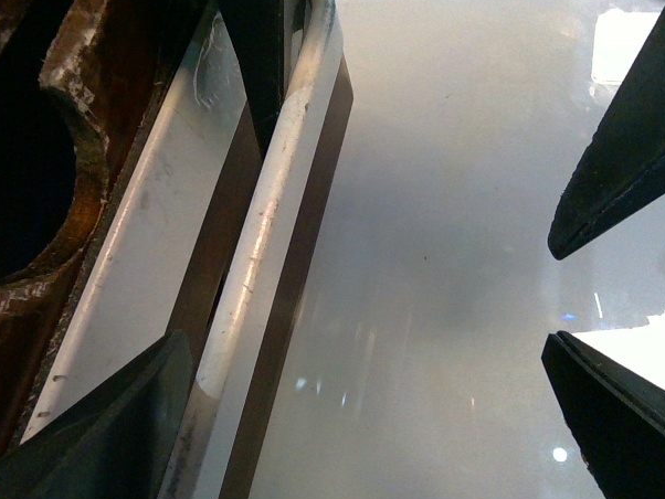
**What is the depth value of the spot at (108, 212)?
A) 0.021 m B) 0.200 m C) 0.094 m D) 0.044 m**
C

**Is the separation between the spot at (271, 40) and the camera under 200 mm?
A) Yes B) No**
A

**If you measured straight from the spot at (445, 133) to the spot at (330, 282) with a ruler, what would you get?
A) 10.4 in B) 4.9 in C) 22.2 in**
B

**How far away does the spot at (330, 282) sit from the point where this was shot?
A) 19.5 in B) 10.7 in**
B

